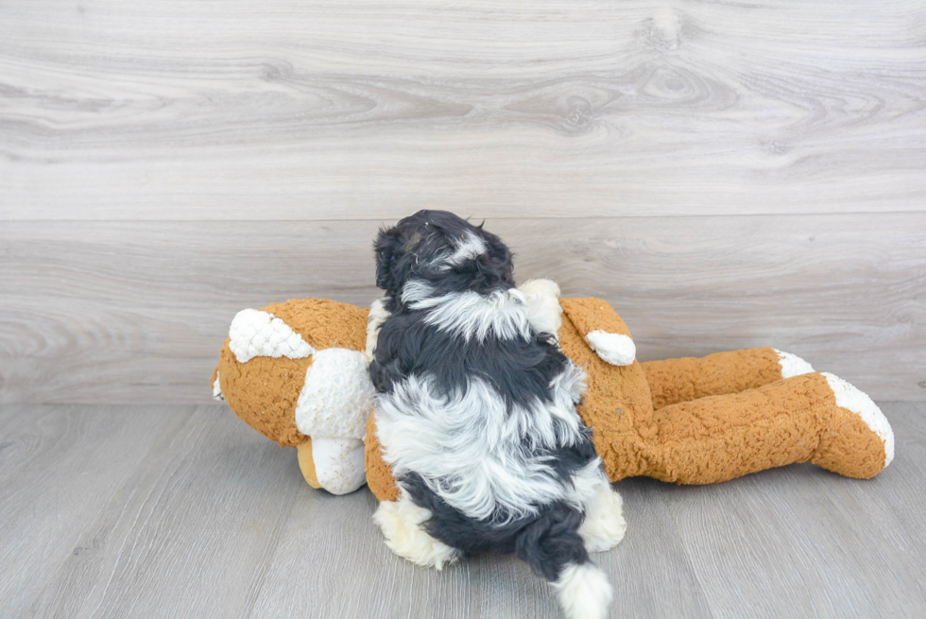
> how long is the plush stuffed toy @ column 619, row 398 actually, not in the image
around 0.58 m
